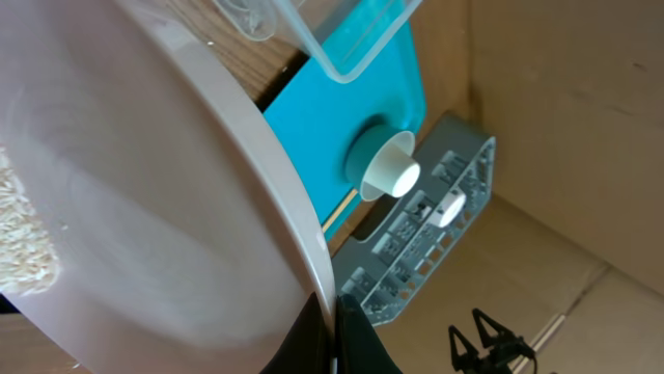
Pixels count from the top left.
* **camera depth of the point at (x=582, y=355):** 976 millimeters
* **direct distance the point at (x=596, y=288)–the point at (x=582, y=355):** 200 millimeters
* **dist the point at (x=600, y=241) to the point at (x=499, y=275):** 306 millimeters
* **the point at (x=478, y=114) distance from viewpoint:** 761 millimeters
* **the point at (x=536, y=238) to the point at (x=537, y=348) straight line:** 334 millimeters
